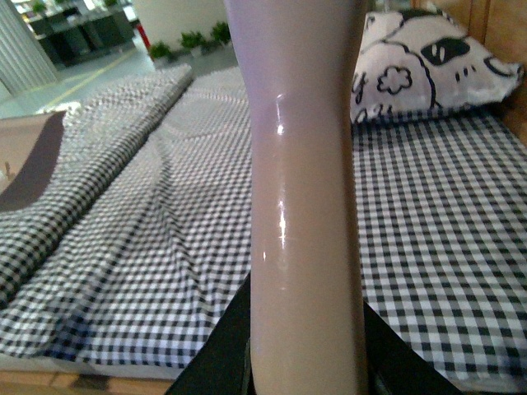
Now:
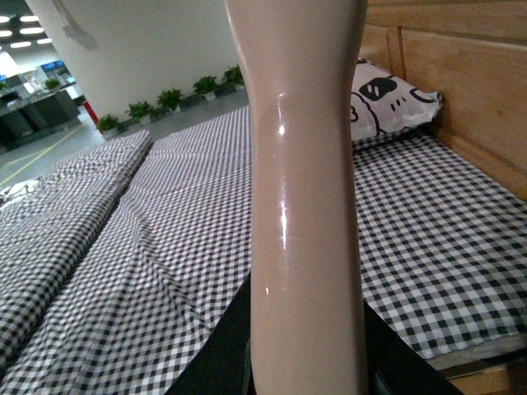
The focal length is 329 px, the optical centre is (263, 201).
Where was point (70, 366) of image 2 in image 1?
[72, 297]
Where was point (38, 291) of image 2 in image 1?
[56, 218]
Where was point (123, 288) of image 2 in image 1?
[132, 230]
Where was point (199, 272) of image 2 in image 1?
[206, 229]
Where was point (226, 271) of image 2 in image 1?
[231, 234]
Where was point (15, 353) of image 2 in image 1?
[30, 272]
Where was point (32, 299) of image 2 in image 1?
[50, 225]
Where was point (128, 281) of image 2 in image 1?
[138, 224]
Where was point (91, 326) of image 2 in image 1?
[97, 262]
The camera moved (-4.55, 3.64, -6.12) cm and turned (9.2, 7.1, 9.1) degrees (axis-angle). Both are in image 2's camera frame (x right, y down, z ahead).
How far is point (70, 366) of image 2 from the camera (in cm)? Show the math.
Same point in image 1: (72, 297)
Lens distortion: small
With the camera's turn undone = (72, 297) rotated by (-9.2, -7.1, -9.1) degrees = (21, 408)
Disparity in x = 21 − 70 = -49 px
Pixels from centre = 21 − 263 = -242 px
Depth = (focal length × move right − pixels from centre × move ahead) / disparity = (329 × (-4.55) − (-242) × (-6.12)) / (-49) = (-1496.95 − 1481.04) / (-49) = -2977.99 / (-49) = 60.8 cm
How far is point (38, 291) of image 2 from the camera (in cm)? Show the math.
Same point in image 1: (56, 218)
Lens distortion: small
With the camera's turn undone = (56, 218) rotated by (-9.2, -7.1, -9.1) degrees = (-3, 317)
Disparity in x = -3 − 38 = -41 px
Pixels from centre = -3 − 263 = -266 px
Depth = (focal length × move right − pixels from centre × move ahead) / disparity = (329 × (-4.55) − (-266) × (-6.12)) / (-41) = (-1496.95 − 1627.92) / (-41) = -3124.87 / (-41) = 76.2 cm
